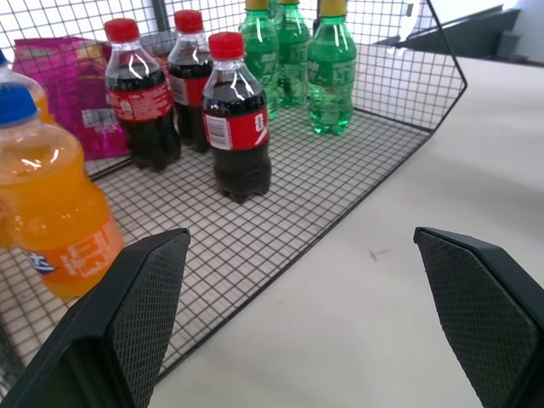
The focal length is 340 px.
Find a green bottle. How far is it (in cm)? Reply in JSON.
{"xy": [333, 50], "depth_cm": 37.8}
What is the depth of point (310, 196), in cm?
34.6
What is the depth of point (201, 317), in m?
0.242
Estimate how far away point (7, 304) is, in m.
0.255
